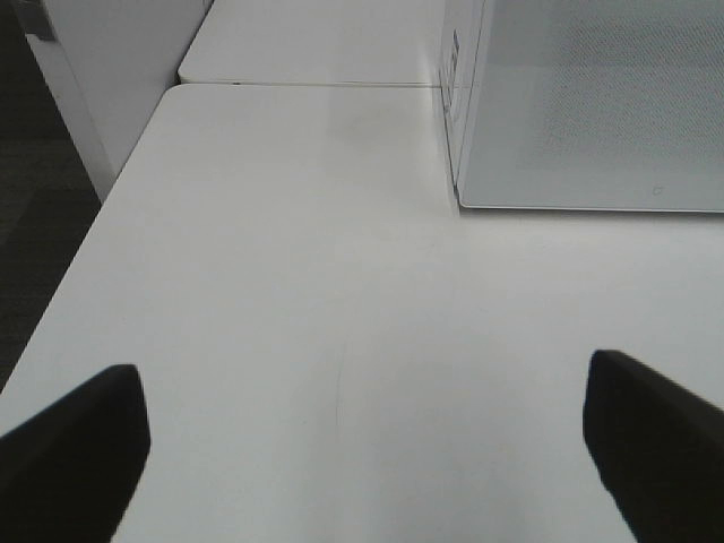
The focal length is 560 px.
[INFO] camera-to-spot at pixel (514, 130) distance: 45.9 cm
[INFO] the white desk at (284, 284) camera depth: 48.2 cm
[INFO] distance between the spot at pixel (352, 160) and the white desk at (284, 284): 18.4 cm
[INFO] shallower of the spot at pixel (487, 490) and the spot at pixel (657, 493): the spot at pixel (657, 493)
[INFO] the spot at pixel (22, 187)-the spot at pixel (352, 160) closer to camera: the spot at pixel (352, 160)
[INFO] camera range to the spot at pixel (665, 321): 45.2 cm
[INFO] the spot at pixel (514, 449) depth value: 37.9 cm
